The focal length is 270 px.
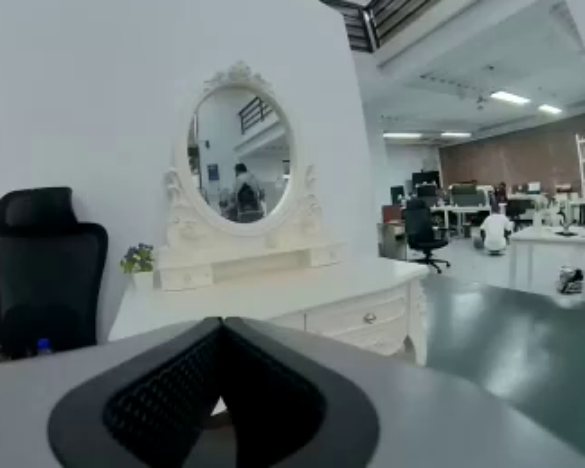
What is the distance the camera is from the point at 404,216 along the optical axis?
4.618 m

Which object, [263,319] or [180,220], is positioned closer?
[263,319]

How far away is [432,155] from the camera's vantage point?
6.024 metres

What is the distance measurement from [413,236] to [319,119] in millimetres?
3790

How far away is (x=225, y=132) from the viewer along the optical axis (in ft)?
3.330

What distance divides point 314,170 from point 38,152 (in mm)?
1096

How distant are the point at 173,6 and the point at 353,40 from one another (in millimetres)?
3056

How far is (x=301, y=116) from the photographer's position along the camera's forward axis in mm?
1136

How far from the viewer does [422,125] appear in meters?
5.141

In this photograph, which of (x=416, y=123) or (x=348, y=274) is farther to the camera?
(x=416, y=123)

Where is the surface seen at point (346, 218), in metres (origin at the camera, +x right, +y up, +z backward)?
(0.250, 0.068, -1.277)

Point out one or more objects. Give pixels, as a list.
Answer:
- oval mirror [236,152]

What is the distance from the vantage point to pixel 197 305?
0.731m

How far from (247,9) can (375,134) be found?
450.6 centimetres

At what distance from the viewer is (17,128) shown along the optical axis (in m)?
0.616

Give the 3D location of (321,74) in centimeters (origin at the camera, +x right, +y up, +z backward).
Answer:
(16.4, 75.1, -118.3)

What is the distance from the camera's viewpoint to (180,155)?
896mm

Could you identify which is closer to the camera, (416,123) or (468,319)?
(468,319)
